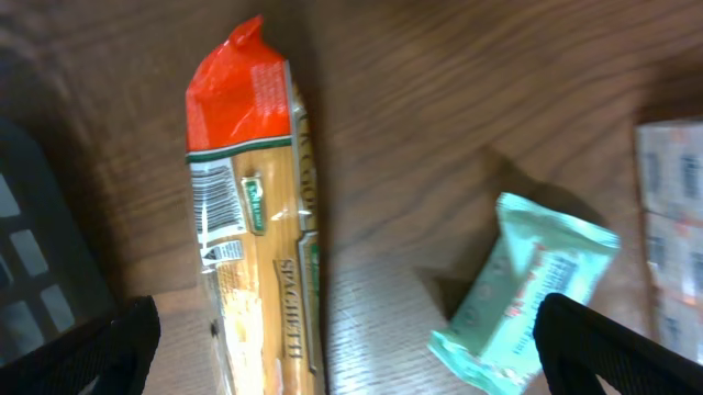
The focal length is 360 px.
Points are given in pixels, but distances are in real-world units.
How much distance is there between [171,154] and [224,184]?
0.078 metres

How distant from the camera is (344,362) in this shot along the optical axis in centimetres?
25.5

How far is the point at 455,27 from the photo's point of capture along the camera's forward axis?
0.708 feet

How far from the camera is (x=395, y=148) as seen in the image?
0.230m

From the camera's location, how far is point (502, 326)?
0.195 metres

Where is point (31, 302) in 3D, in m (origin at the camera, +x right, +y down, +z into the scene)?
(-0.170, 0.057, 0.189)

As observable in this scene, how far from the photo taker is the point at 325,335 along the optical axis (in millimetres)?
253

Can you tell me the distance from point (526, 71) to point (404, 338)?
193mm

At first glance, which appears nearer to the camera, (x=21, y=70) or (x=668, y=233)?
(x=668, y=233)

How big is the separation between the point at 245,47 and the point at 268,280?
0.120 metres

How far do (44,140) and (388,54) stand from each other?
241mm

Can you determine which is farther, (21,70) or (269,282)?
(21,70)

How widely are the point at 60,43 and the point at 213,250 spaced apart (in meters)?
0.178

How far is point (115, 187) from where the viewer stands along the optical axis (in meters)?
0.246

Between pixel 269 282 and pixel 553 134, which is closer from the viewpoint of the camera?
pixel 269 282

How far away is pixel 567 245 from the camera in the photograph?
19.8 cm

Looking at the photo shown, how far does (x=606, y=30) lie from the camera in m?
0.211

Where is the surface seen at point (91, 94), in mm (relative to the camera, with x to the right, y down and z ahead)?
(-172, -68, 237)

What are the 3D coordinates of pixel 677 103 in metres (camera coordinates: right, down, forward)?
(0.200, -0.056, 0.215)

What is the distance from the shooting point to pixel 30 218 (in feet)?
0.686

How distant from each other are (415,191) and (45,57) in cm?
26.1
